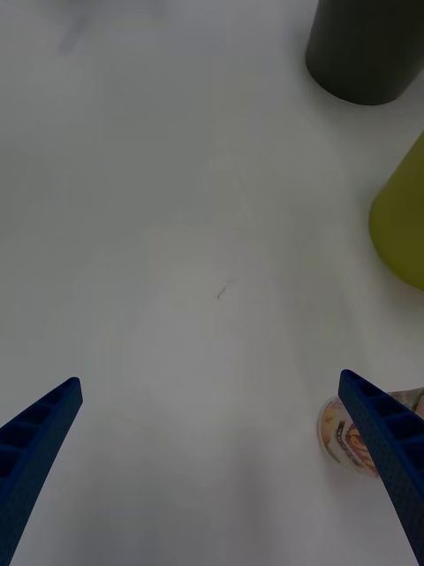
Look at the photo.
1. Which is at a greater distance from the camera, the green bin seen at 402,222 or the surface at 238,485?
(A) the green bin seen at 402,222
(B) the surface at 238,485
A
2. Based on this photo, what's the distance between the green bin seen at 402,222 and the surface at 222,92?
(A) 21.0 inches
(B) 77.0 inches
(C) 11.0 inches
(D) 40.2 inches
C
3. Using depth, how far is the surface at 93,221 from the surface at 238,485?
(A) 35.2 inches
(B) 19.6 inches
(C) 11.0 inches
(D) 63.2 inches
C
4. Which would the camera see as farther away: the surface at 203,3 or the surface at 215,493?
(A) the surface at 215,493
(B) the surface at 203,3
B
